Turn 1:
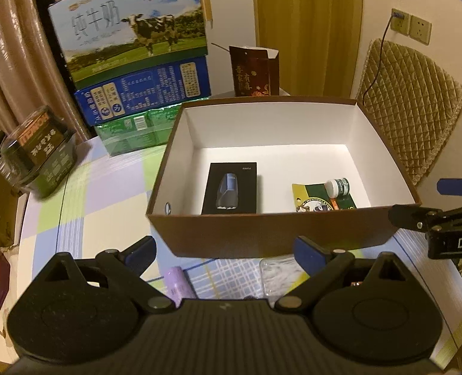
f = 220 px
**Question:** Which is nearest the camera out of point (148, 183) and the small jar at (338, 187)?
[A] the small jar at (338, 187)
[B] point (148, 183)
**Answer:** A

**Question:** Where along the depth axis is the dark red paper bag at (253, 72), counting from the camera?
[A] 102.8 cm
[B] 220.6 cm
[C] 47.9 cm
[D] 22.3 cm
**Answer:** C

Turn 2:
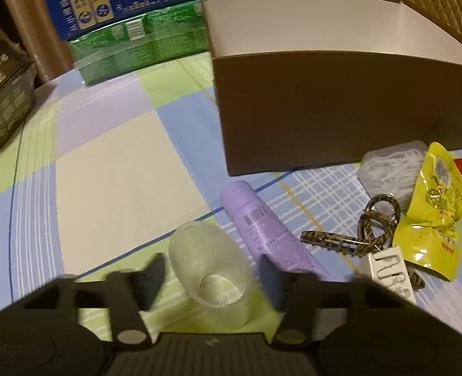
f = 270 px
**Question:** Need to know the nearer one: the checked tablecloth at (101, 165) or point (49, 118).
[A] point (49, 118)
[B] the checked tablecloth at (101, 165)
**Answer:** B

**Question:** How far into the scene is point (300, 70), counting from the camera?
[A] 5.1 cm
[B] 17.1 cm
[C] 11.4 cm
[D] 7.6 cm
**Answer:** B

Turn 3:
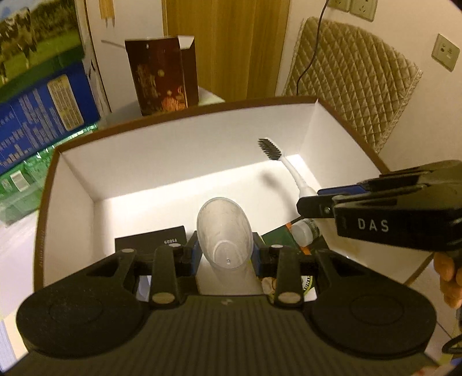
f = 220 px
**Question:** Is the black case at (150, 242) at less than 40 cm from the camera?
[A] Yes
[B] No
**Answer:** A

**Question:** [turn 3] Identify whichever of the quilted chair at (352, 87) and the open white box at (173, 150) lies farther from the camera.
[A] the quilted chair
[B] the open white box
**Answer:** A

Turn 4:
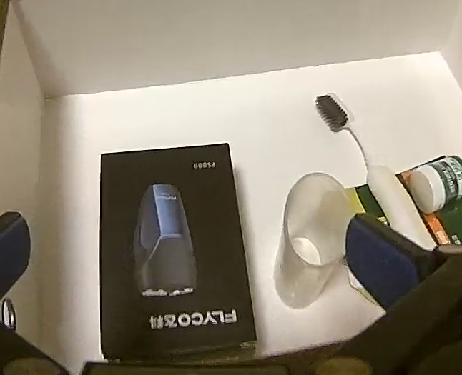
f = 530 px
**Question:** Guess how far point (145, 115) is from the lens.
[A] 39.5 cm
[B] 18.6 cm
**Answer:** A

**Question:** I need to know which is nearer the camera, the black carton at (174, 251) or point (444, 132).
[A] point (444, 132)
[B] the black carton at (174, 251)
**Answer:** B

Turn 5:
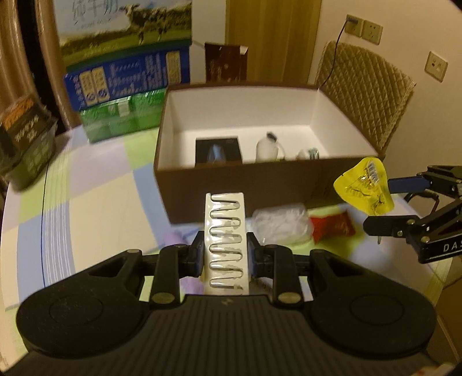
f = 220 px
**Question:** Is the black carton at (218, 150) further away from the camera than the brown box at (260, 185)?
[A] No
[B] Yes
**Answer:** B

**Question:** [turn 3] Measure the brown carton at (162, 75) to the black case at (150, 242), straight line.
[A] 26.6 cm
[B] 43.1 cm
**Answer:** A

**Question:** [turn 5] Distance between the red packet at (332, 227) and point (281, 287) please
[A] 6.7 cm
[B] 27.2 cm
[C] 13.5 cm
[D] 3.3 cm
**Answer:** B

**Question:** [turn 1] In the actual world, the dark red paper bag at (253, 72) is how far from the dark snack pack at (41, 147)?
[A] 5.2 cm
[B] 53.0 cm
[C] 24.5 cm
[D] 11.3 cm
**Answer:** B

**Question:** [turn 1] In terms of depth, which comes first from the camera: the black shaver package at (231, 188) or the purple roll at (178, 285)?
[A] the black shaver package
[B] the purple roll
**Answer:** B

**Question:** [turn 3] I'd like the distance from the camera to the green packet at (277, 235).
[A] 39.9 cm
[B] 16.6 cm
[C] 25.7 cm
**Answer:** C

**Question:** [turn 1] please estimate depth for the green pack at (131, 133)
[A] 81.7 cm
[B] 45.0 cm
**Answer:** B

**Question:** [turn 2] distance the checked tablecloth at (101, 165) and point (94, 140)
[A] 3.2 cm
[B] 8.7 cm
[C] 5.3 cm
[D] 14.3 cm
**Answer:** C

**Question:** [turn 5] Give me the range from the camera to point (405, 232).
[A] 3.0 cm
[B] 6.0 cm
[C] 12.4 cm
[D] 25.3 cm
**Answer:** C

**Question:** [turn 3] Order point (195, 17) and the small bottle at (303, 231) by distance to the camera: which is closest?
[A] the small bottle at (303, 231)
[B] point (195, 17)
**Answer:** A

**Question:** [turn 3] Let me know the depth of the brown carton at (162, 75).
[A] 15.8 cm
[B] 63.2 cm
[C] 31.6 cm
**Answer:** C

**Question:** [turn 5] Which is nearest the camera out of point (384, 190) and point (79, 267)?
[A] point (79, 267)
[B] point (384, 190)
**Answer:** B

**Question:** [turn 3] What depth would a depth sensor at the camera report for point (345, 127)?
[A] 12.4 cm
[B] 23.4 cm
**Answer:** B

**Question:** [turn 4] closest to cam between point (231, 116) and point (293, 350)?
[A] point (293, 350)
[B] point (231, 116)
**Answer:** A

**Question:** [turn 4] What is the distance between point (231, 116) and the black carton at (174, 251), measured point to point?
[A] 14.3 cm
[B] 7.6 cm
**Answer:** A

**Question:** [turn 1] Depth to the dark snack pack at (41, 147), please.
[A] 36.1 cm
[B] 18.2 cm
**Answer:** A

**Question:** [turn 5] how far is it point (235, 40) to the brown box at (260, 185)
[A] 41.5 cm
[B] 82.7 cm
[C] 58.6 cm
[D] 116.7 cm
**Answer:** C

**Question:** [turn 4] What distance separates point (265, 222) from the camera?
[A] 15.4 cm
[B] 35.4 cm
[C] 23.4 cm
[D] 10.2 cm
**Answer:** B

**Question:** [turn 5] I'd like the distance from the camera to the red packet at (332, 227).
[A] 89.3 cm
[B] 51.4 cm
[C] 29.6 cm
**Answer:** C

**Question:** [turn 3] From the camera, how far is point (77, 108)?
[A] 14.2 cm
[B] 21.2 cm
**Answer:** B

